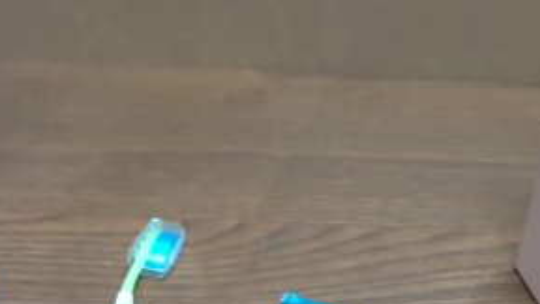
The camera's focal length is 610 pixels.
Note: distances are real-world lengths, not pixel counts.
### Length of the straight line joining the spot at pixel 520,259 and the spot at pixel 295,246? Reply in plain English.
The distance separating the spot at pixel 520,259 and the spot at pixel 295,246 is roughly 13.9 cm.

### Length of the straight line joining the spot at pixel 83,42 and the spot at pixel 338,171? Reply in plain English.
The distance separating the spot at pixel 83,42 and the spot at pixel 338,171 is roughly 31.2 cm.

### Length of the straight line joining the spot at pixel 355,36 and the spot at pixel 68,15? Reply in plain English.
The distance separating the spot at pixel 355,36 and the spot at pixel 68,15 is roughly 27.3 cm.

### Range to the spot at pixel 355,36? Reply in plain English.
The distance between the lens and the spot at pixel 355,36 is 59.3 cm.

